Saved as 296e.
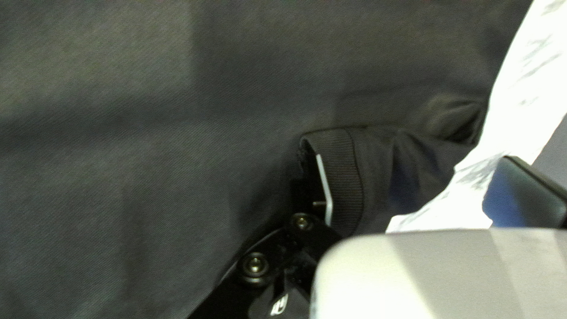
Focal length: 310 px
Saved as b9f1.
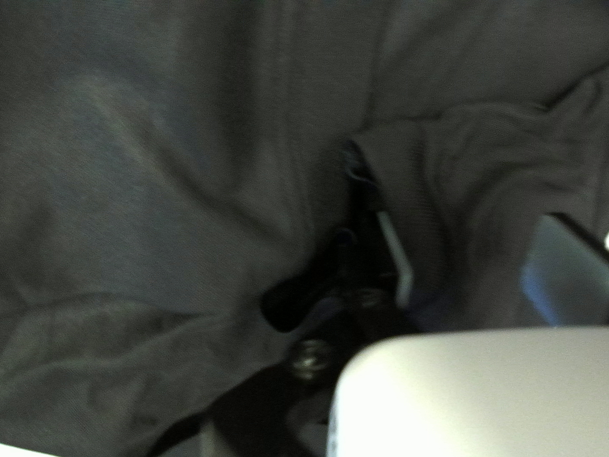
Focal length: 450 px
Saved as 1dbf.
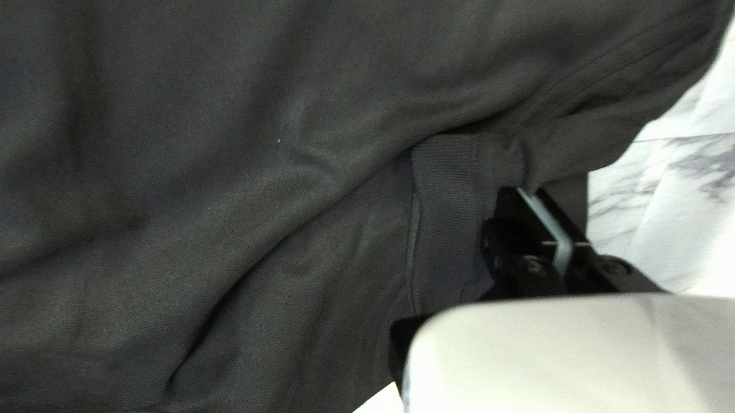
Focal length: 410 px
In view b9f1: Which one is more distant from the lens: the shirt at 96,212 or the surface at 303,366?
The shirt at 96,212.
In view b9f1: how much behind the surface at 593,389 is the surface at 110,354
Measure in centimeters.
10.9 cm.
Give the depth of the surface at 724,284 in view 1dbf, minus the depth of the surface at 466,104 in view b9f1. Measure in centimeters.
13.2 cm.
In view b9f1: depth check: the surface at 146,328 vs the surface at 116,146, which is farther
The surface at 146,328.
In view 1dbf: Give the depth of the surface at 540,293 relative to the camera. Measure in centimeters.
9.9 cm.
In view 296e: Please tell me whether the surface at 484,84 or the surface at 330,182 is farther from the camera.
The surface at 484,84.
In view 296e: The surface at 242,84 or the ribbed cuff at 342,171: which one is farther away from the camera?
The ribbed cuff at 342,171.
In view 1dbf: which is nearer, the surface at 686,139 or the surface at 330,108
The surface at 330,108.
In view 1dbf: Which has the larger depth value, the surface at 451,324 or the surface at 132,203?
The surface at 132,203.
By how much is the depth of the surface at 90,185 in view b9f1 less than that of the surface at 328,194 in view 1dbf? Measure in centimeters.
2.3 cm.
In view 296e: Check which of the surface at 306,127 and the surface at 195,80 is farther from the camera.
The surface at 306,127.
